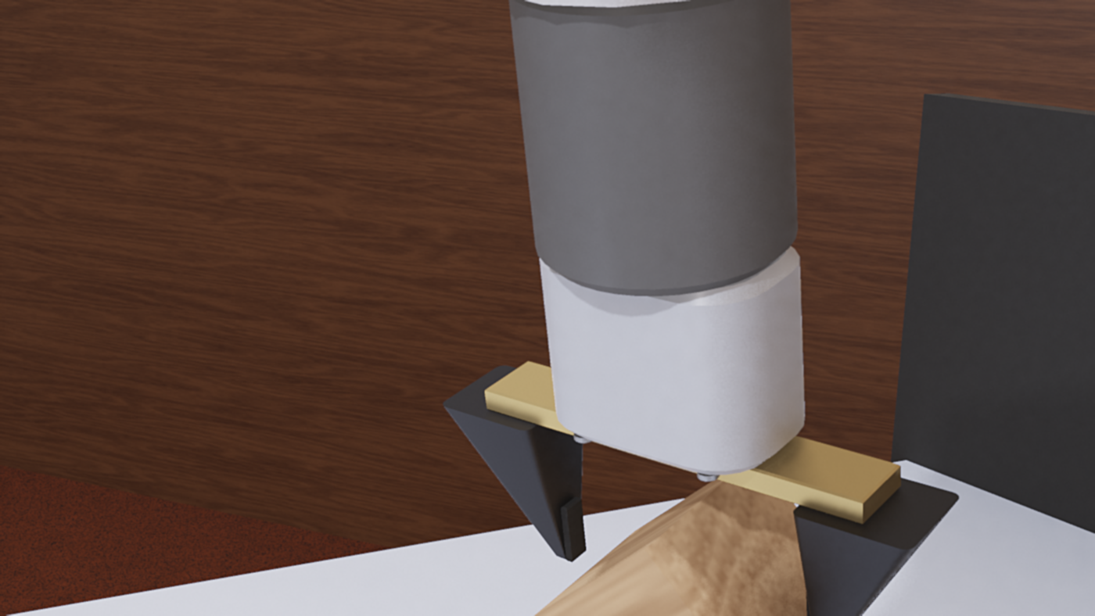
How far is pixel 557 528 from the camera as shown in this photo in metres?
0.406

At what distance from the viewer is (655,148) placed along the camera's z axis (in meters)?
0.314

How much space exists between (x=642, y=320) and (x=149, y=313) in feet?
10.582

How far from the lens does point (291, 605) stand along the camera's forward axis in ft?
2.234

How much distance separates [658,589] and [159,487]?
10.796 feet

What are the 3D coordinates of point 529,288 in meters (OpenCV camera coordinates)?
(-0.035, -0.036, 3.060)

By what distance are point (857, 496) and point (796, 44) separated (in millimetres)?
2502

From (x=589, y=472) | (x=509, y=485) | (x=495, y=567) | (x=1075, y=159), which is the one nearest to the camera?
(x=509, y=485)

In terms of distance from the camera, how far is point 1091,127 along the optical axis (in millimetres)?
795

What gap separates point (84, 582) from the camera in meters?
3.046

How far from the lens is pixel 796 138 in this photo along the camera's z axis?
2794mm

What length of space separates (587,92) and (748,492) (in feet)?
0.393

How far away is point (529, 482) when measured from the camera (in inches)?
15.76

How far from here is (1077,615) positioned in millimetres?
706

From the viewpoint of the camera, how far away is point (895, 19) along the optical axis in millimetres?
2689

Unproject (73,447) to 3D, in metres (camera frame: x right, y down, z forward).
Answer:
(-1.055, 0.311, 3.602)

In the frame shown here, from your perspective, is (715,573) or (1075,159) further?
(1075,159)

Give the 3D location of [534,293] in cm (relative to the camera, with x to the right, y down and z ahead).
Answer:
(-2.4, -2.7, 305.7)

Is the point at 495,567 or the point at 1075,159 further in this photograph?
the point at 1075,159

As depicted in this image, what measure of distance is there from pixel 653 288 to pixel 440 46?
2.774 metres

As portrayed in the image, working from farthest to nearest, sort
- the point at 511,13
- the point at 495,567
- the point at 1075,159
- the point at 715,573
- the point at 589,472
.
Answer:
the point at 589,472, the point at 1075,159, the point at 495,567, the point at 715,573, the point at 511,13

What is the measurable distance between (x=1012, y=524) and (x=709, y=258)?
1.806ft

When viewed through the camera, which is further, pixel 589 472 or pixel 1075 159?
pixel 589 472
